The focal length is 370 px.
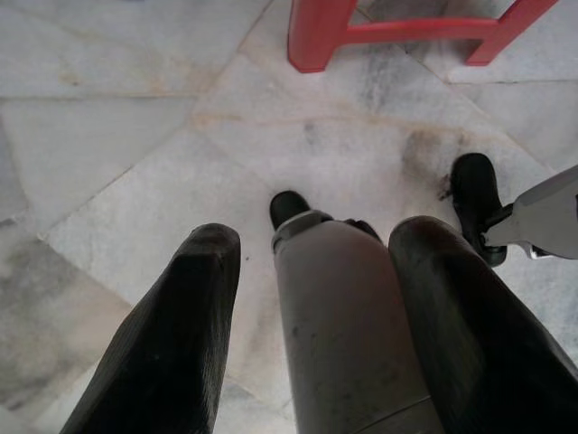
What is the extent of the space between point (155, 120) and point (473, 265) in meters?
0.616

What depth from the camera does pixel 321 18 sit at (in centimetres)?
44.0

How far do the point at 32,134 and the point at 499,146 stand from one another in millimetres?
785

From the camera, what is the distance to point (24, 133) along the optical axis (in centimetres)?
60.6

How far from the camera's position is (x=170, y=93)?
23.74 inches

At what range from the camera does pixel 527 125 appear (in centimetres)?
62.3

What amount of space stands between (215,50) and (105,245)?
0.375 metres

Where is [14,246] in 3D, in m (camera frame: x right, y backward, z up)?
(-0.471, -0.623, -0.057)

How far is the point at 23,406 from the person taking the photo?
0.657 metres

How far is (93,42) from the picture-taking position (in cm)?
59.5

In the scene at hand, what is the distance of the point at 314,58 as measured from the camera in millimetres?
547

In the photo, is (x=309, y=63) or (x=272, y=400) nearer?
(x=309, y=63)

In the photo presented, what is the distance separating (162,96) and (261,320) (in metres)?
0.414

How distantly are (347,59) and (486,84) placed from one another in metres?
0.238

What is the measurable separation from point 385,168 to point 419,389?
571 mm

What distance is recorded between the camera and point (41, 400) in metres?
0.655

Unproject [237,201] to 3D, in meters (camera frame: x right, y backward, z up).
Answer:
(-0.090, -0.623, 0.020)

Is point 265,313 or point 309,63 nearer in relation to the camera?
point 309,63

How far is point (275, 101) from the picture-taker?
608 mm

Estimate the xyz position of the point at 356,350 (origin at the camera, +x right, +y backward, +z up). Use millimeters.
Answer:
(17, -97, -36)
